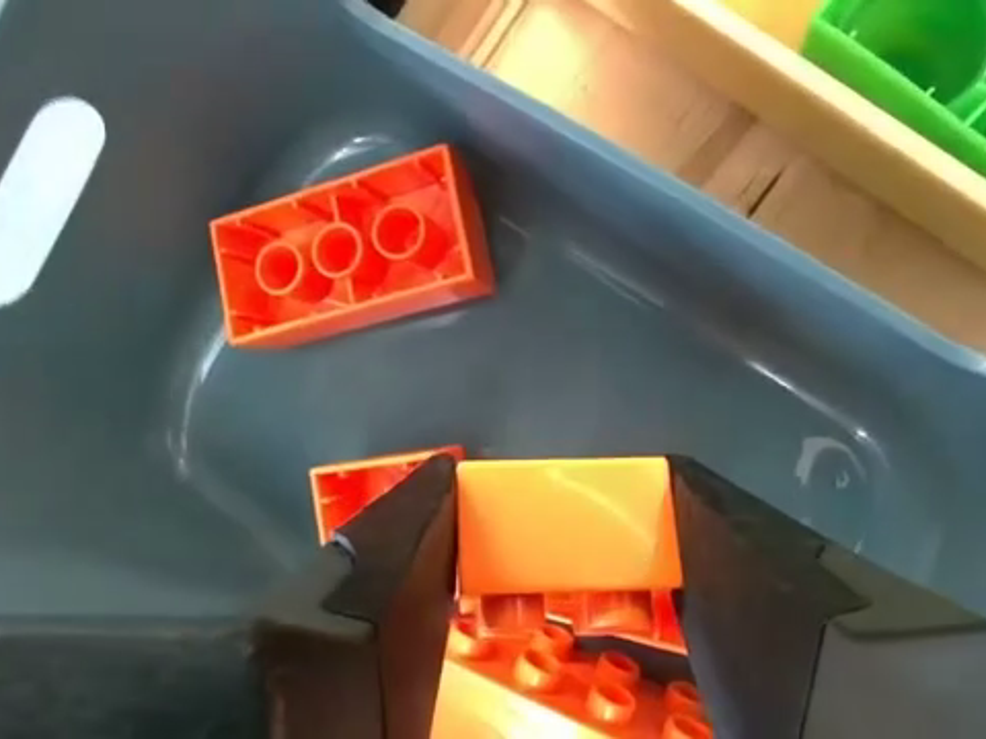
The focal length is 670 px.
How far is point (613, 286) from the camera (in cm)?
15.9
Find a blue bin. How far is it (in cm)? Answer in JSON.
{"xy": [81, 450], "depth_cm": 16.8}
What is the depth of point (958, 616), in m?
0.06
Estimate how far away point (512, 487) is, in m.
0.10
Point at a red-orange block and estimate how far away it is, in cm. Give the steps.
Position in the image: (360, 253)
Edges: (328, 183), (366, 326)
Size in pixels = √((366 − 328)² + (326 − 183)²) = 148 px
True size ≈ 3.5 cm
Distance = focal length × true size ÷ size in pixels = 670 × 3.5 ÷ 148 = 15.8 cm
